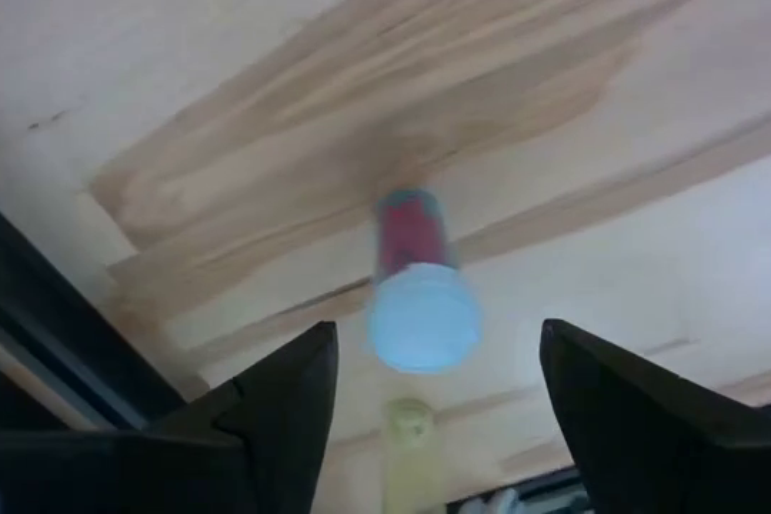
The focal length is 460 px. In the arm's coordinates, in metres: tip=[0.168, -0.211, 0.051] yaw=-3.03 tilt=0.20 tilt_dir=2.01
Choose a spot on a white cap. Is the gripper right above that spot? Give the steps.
White cap: at (424, 320)
Going straight down, the gripper lands at: (439, 339)
Gap right in the picture ≈ -0.004 m
Gap up in the picture ≈ 0.004 m
Picture right, in the arm's axes = (cos(yaw), sin(yaw)) = (cos(-3.03), sin(-3.03)) = (-0.994, -0.111)
Picture up, in the arm's axes = (-sin(yaw), cos(yaw)) = (0.111, -0.994)
Move = gap right * picture right + gap up * picture up = -0.004 * (-0.994, -0.111) + 0.004 * (0.111, -0.994) = (0.004, -0.004) m
New position = tip + move = (0.168, -0.211) + (0.004, -0.004) = (0.172, -0.215) m
Length of the move = sqrt(0.004^2 + (-0.004)^2) = 0.006 m
Lined up (within 0.02 m)? 0.006 < 0.02, so yes
